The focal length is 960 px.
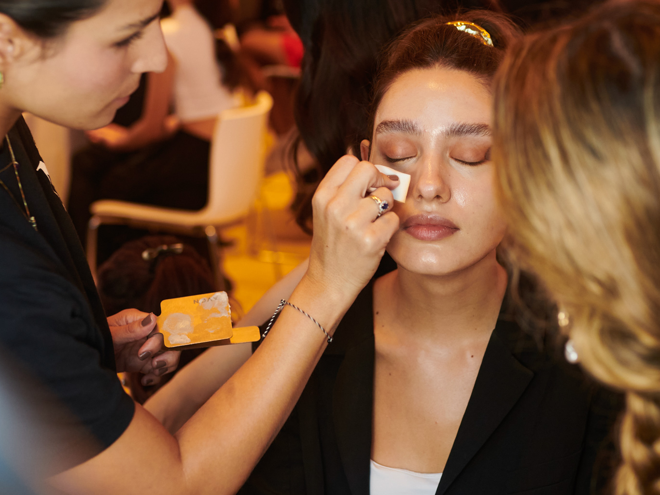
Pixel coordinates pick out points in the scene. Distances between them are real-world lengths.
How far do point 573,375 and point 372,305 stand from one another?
328mm

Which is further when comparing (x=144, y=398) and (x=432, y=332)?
(x=144, y=398)

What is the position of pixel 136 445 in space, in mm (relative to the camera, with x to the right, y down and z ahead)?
(-194, 199, 997)

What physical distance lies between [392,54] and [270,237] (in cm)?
310

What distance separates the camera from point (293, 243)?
4534 mm

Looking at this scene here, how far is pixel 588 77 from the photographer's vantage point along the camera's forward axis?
2.43 ft

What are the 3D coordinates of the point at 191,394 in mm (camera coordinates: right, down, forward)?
(-217, 232, 1550)

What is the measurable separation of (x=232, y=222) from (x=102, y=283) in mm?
1488

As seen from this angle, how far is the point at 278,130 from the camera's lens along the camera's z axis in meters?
4.57

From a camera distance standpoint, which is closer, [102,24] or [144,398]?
[102,24]

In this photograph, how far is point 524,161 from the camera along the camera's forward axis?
77cm

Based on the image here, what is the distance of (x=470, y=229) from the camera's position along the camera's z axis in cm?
129

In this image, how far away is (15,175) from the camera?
1100 mm

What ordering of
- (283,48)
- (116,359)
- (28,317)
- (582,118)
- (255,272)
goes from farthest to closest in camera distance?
(283,48) > (255,272) > (116,359) > (28,317) > (582,118)

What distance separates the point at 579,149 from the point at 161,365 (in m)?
0.79

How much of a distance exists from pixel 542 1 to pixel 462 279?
145cm

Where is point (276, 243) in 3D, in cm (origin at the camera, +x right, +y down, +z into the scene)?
(-24, -2, 445)

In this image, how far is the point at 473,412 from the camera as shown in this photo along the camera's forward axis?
128 cm

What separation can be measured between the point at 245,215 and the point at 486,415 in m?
2.26

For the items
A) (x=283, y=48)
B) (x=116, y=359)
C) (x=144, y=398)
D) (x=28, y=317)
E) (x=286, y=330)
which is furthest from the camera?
(x=283, y=48)

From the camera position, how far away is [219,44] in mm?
3665

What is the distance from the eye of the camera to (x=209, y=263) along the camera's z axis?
3239 millimetres

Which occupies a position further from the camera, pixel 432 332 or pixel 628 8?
pixel 432 332
